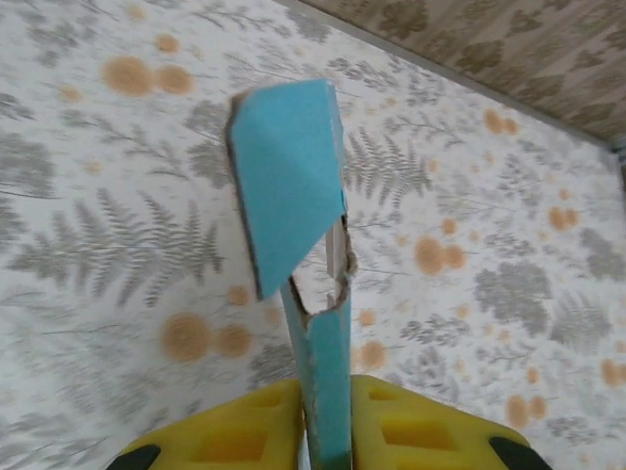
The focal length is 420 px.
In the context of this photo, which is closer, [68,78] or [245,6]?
[68,78]

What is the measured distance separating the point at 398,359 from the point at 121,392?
0.267m

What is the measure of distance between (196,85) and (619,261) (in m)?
0.719

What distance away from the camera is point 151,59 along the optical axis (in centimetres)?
39.3

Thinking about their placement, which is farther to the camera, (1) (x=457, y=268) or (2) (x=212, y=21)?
(1) (x=457, y=268)

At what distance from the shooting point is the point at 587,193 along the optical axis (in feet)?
2.279

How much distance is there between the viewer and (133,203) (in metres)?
0.351

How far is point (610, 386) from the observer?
1.948ft

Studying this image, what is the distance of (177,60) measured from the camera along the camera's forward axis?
404mm

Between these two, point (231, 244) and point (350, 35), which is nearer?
point (231, 244)

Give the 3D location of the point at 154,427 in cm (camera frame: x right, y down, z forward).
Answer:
(-12.2, 14.9, 31.6)

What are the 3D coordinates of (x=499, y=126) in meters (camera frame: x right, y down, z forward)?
(0.283, -0.164, 0.625)

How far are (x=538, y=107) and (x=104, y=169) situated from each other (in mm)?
693

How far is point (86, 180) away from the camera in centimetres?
33.9

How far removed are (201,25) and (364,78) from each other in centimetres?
20.0

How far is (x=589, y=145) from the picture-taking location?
739 millimetres

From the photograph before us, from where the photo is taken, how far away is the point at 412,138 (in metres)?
0.530

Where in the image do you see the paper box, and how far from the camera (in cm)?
(292, 190), 5.0 cm
